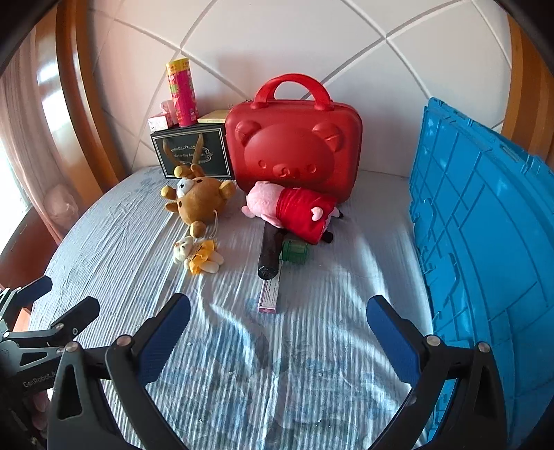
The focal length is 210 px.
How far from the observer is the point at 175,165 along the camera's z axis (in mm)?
586

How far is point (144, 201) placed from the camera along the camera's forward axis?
1.919 feet

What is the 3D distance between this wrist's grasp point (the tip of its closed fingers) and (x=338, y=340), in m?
0.226

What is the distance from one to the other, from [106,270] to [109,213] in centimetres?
27.6

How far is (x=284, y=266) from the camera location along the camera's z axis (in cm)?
39.3

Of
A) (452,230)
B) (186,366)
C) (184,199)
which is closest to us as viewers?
(452,230)

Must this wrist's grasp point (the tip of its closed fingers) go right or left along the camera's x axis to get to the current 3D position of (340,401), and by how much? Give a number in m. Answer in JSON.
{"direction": "right", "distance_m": 0.090}

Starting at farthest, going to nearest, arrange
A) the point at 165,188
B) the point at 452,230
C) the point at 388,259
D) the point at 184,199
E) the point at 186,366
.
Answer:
the point at 165,188, the point at 184,199, the point at 388,259, the point at 186,366, the point at 452,230

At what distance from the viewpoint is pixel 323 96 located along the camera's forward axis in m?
0.338

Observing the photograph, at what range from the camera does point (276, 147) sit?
39.8cm

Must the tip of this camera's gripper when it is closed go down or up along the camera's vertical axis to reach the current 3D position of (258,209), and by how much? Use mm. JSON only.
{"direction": "up", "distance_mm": 84}

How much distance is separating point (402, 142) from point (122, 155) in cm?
111.6

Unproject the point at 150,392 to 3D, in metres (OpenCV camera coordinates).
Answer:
(-0.207, 0.259, 0.228)

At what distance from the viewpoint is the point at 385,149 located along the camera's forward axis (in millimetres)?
553

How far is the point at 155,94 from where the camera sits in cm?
53.9

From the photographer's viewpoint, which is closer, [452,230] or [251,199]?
[452,230]

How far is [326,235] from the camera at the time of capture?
43.0 centimetres

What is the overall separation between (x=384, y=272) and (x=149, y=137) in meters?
0.904

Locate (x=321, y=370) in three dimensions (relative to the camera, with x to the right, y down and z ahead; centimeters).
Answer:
(6.6, 19.9, 26.1)

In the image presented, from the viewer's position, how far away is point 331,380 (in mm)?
248

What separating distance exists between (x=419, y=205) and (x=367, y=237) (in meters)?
0.134

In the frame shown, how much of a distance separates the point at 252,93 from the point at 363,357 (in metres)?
0.679

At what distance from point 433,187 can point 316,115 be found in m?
0.244

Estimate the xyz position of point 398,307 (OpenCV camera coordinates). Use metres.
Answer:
(0.210, 0.127, 0.307)

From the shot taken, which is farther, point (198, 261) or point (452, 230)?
point (198, 261)

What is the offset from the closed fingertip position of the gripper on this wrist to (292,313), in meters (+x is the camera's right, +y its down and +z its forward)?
(0.025, 0.092, 0.200)

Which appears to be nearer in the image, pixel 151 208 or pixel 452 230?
pixel 452 230
